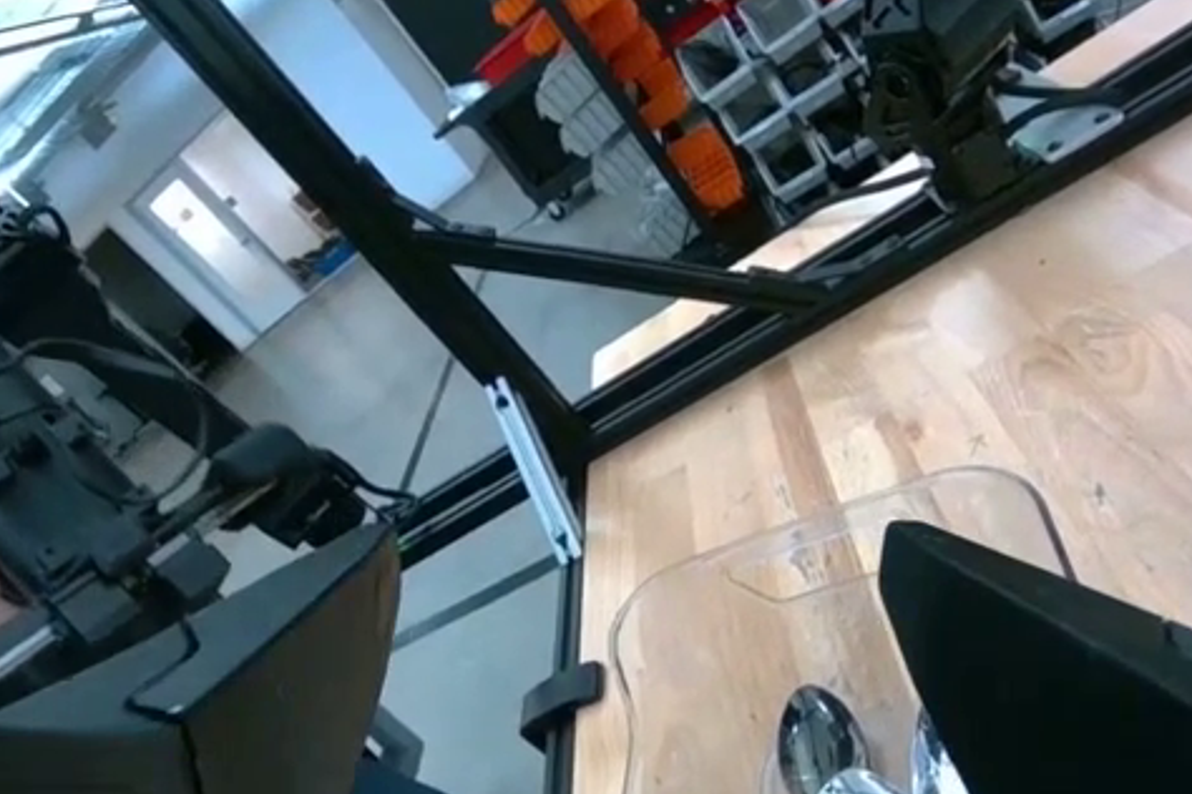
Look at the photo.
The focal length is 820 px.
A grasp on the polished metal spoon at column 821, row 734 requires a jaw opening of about 3.9 cm.
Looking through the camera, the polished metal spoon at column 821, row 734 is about 34.0 cm away.
